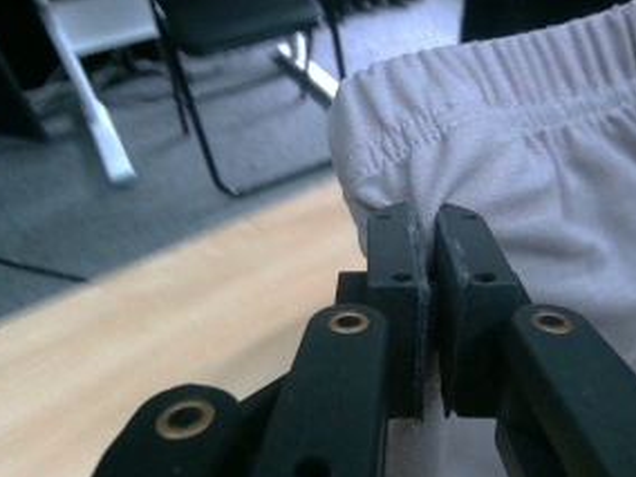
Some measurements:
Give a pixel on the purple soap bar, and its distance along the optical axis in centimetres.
purple soap bar not visible
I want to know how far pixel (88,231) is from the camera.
144.7cm
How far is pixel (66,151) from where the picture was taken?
175.1cm
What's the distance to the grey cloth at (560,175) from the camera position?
13.8cm
